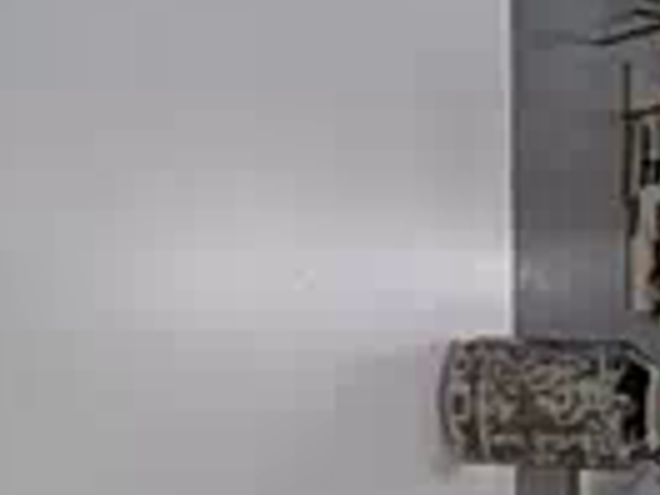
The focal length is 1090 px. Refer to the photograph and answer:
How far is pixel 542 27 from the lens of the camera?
3.545 metres

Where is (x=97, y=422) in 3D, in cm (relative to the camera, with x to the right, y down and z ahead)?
(-6.3, 4.9, 31.3)

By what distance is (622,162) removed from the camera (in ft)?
14.739

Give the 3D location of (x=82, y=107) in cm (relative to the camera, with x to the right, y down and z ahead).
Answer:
(-6.5, -3.8, 31.1)

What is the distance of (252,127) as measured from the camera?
0.389 meters

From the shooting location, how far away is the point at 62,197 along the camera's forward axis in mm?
304

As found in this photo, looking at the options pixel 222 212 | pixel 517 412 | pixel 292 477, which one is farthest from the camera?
pixel 517 412

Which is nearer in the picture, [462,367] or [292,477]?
[292,477]

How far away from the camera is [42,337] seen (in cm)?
29.6

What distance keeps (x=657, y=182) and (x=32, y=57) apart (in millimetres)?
4873

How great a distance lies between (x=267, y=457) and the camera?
0.393 meters

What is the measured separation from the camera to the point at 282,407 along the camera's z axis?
1.322ft

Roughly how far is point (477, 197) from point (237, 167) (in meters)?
0.241

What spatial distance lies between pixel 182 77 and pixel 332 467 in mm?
170

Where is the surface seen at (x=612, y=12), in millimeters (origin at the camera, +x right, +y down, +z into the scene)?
(1179, -982, 4414)

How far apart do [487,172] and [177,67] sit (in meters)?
0.293

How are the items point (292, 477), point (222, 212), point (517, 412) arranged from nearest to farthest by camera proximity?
point (222, 212)
point (292, 477)
point (517, 412)

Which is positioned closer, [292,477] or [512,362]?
[292,477]

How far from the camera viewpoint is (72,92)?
309 mm

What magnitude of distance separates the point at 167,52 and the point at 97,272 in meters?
0.076

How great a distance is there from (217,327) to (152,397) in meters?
0.040

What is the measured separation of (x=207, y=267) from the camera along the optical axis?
36.4 cm
